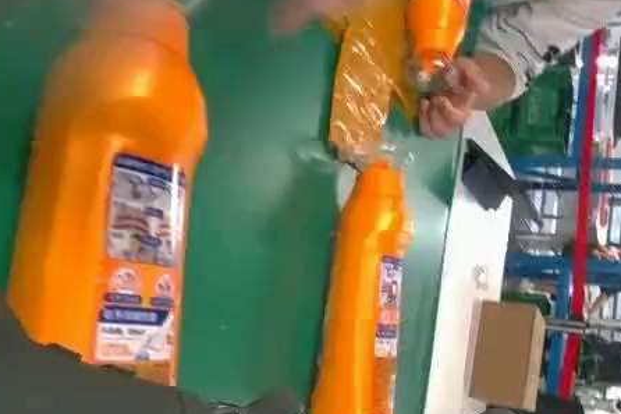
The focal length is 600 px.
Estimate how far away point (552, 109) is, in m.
2.671
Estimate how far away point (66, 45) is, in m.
0.303
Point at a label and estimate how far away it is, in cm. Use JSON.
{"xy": [146, 176], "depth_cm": 29.1}
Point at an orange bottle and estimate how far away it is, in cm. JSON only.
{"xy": [93, 310], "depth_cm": 26.7}
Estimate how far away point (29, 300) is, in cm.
26.7
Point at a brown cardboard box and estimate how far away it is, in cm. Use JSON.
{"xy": [511, 331], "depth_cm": 125.9}
